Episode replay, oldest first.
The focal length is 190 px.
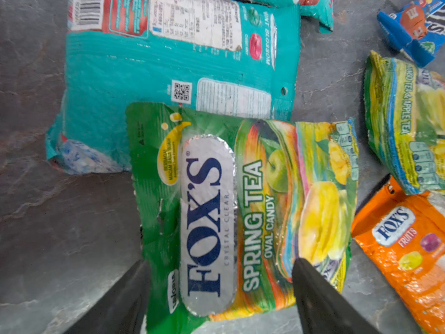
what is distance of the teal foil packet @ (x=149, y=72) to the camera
The camera is 10.8 centimetres from the teal foil packet @ (x=149, y=72).

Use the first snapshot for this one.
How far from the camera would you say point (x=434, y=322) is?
The depth is 15.2 centimetres.

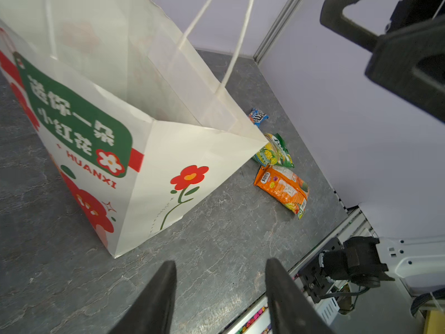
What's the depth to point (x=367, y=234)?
Depth: 65.4 centimetres.

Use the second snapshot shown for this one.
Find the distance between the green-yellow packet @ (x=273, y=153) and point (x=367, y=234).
Straight line: 44.4 centimetres.

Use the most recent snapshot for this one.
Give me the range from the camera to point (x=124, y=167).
About 14.6 centimetres.

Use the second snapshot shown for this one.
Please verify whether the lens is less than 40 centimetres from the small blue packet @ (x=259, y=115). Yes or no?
No

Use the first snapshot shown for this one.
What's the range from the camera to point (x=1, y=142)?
11.3 centimetres, roughly.

